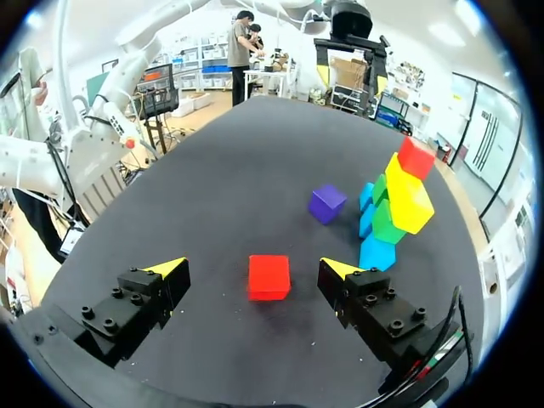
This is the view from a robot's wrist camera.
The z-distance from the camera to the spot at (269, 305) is 13.2 cm.
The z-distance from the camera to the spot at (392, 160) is 16.3 cm.
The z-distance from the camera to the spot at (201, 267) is 15.4 cm.
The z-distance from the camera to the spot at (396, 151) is 37.2 cm.
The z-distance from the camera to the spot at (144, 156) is 165.9 cm.
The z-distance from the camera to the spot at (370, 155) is 33.2 cm.
